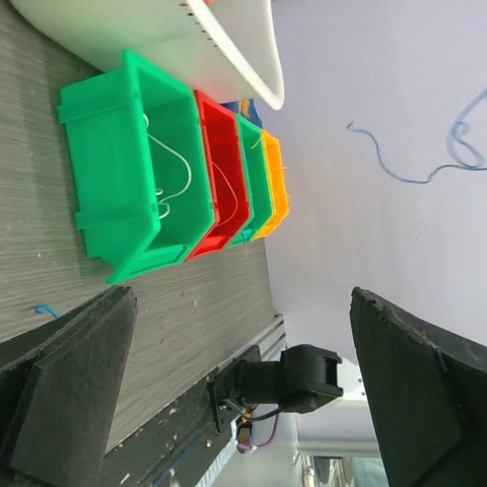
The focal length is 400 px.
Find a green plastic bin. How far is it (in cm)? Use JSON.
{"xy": [124, 172], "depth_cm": 31.2}
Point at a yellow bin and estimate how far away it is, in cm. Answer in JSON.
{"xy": [275, 157], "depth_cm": 74.2}
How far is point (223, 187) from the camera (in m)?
0.521
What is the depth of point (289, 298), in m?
0.896
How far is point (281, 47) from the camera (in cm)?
88.4
